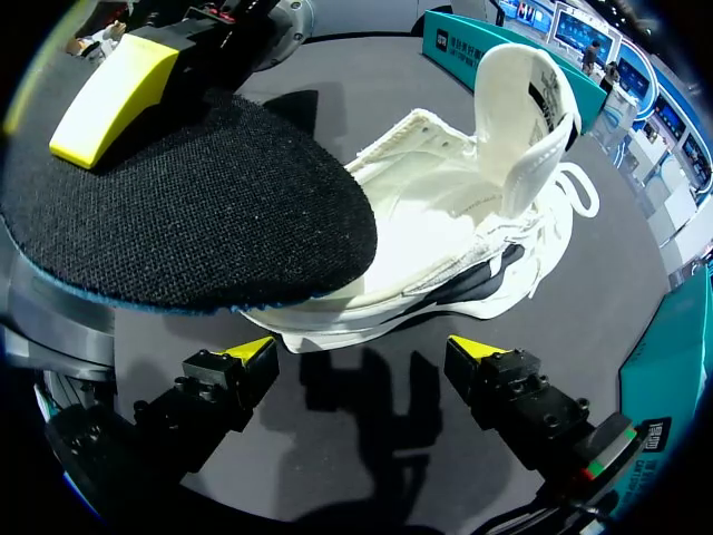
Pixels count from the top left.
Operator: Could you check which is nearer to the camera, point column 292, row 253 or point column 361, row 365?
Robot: point column 292, row 253
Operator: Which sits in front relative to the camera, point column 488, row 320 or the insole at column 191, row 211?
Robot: the insole at column 191, row 211
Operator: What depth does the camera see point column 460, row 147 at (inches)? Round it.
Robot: 4 inches
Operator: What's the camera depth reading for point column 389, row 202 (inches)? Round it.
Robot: 6 inches
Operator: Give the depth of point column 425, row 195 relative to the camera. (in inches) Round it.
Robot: 6 inches
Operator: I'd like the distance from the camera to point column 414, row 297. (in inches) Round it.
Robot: 4 inches
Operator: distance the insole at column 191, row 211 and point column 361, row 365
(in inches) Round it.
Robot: 6 inches
